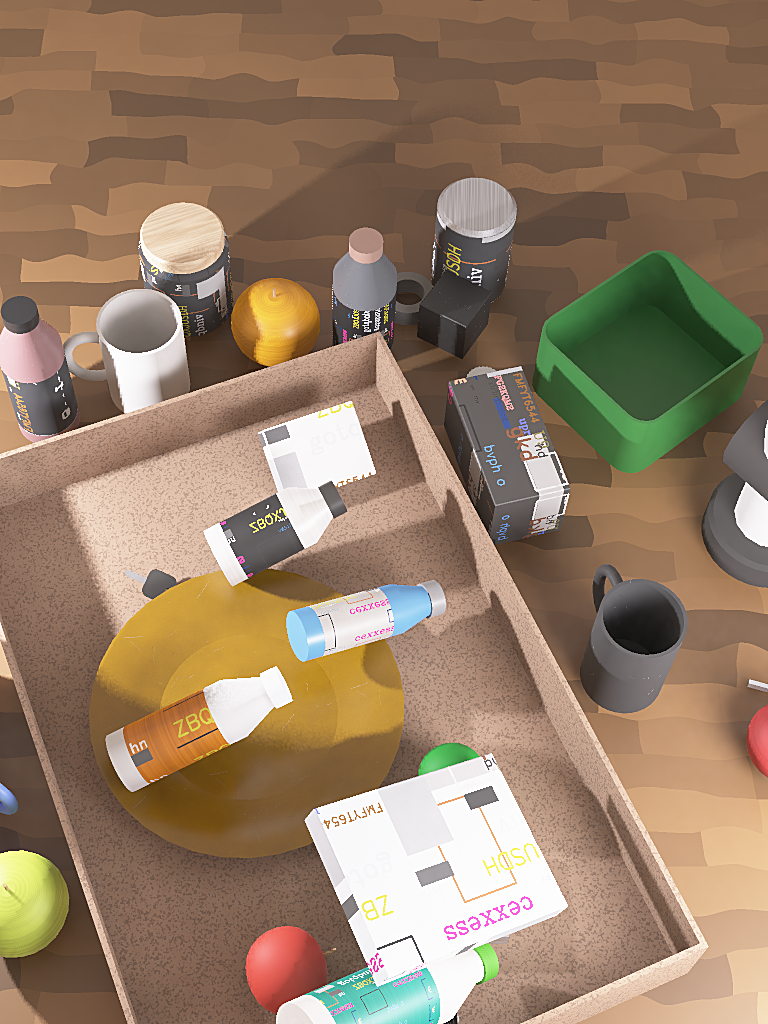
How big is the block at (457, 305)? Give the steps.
True span ≈ 6.8 cm
Endpoints: (437, 346), (470, 281)
Span in pixels = √((470 - 437)² + (346 - 281)²) = 73 px
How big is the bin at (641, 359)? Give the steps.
True span ≈ 18.7 cm
Endpoints: (562, 418), (726, 298)
Span in pixels = √((726 - 562)² + (418 - 298)²) = 203 px
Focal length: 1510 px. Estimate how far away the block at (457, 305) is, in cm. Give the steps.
Depth = focal length · true span / span in pixels = 1510 · 6.8 / 73 = 140.7 cm
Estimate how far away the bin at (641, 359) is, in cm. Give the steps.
Depth = focal length · true span / span in pixels = 1510 · 18.7 / 203 = 139.1 cm
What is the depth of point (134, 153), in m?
1.568
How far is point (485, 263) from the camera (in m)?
1.417
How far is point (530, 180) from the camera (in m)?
1.566
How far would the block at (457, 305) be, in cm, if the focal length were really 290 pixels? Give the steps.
Depth = focal length · true span / span in pixels = 290 · 6.8 / 73 = 27.0 cm
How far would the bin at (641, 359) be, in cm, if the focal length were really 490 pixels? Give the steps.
Depth = focal length · true span / span in pixels = 490 · 18.7 / 203 = 45.1 cm
